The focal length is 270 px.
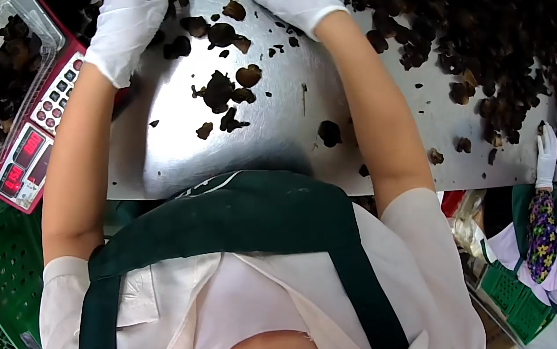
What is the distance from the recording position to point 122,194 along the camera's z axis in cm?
37.1

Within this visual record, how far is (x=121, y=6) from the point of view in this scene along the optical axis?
0.19 meters

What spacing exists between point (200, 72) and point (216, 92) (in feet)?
0.11

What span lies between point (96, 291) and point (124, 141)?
250 millimetres

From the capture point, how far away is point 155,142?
354mm

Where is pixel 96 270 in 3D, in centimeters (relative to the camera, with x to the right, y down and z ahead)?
(-15.0, 8.3, 18.0)

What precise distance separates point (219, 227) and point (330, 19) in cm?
24.2

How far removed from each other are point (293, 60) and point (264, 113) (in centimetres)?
8.4

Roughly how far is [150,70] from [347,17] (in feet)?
0.87

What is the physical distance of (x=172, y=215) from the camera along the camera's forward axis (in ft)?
0.76

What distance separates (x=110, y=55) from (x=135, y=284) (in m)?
0.21

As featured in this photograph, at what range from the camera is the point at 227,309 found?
17.6 cm

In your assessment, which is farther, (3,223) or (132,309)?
(3,223)

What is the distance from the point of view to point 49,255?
0.679ft

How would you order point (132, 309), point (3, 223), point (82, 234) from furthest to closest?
1. point (3, 223)
2. point (82, 234)
3. point (132, 309)

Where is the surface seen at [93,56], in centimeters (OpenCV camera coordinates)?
(-17.1, -11.6, 19.7)

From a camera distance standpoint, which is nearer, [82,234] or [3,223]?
[82,234]

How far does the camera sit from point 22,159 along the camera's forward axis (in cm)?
25.9

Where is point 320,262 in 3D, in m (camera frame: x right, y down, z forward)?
(0.035, 0.070, 0.209)

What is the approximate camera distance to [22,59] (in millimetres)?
167

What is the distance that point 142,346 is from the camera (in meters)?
0.14

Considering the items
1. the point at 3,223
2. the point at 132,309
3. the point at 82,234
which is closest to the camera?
the point at 132,309
